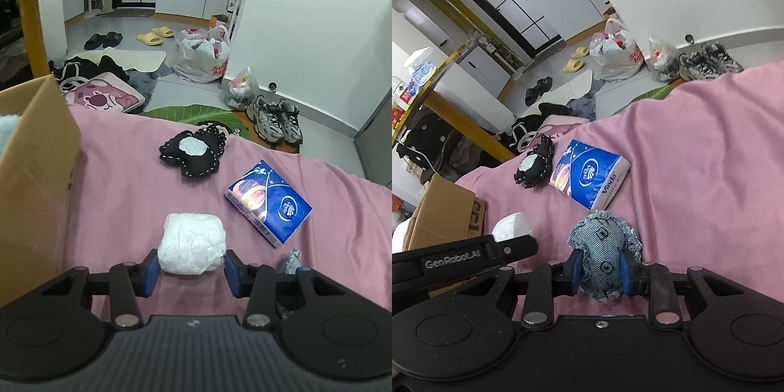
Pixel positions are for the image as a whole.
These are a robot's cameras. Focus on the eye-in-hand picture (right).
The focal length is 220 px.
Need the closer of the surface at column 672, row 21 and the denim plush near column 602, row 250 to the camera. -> The denim plush near column 602, row 250
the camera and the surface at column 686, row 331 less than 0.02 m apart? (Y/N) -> N
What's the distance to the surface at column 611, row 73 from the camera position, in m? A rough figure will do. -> About 1.10 m
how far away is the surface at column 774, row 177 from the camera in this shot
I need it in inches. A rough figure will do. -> About 4 in
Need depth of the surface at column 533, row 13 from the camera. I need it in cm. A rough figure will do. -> About 203 cm
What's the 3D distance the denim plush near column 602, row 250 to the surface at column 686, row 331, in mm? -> About 80 mm
